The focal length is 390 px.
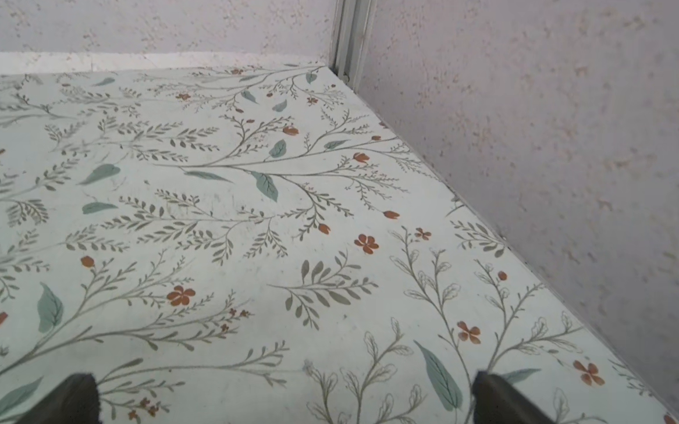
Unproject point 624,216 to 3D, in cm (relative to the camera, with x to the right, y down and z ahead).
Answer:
(19.1, 0.1, 29.7)

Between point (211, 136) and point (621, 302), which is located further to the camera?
point (211, 136)

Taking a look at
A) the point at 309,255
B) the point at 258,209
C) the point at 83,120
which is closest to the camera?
the point at 309,255

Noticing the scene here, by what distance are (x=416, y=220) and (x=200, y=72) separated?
12.17 inches

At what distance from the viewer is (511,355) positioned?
0.238m

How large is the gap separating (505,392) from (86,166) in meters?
0.314

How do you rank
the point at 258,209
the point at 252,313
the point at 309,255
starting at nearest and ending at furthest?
the point at 252,313 < the point at 309,255 < the point at 258,209

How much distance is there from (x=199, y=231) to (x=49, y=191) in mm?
118

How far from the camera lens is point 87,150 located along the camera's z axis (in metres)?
0.300

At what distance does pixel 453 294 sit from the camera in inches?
10.34

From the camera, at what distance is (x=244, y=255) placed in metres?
0.252

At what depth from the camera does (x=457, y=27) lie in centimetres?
40.0

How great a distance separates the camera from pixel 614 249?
307mm

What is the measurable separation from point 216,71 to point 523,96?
332 millimetres

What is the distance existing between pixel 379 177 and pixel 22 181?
0.924ft

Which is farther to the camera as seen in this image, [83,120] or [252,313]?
[83,120]

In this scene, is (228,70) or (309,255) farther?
(228,70)

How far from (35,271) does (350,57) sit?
1.535 feet

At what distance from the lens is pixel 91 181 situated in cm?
27.4

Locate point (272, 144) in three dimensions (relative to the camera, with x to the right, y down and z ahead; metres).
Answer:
(-0.064, -0.060, 0.354)

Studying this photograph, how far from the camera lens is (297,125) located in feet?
1.273

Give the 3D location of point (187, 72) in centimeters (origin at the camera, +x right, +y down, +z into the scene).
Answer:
(-18.5, -15.7, 43.7)

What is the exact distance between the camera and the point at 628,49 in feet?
0.905
